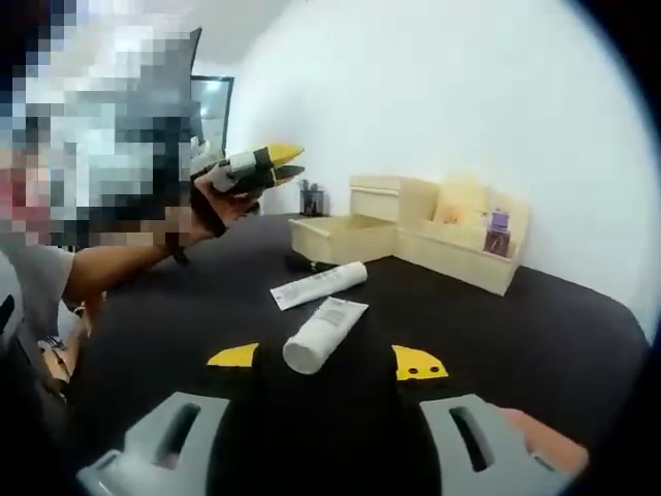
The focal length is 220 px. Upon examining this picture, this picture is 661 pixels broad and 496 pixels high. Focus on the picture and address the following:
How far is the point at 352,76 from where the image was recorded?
635 millimetres

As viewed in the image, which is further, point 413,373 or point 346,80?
point 346,80

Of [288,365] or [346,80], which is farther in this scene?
[346,80]

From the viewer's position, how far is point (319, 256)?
1.098 ft

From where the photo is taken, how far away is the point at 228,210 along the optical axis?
311mm

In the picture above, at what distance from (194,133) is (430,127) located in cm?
131.1

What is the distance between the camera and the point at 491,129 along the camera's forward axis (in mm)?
345

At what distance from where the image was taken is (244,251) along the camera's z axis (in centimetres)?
39.3

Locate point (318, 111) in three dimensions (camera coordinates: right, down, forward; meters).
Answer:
(-0.042, -0.595, 0.824)

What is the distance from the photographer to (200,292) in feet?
0.76

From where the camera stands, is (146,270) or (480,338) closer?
(480,338)

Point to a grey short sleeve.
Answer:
(31, 281)

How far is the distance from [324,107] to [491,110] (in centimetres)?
66.3

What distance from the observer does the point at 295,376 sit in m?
0.13

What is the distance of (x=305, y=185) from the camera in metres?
0.81

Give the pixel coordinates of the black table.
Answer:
(578,342)

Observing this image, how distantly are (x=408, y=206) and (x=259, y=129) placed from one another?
1.39 metres

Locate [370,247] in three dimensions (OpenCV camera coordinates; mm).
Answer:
(68, 0, 352)

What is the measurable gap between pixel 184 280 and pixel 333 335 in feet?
0.76
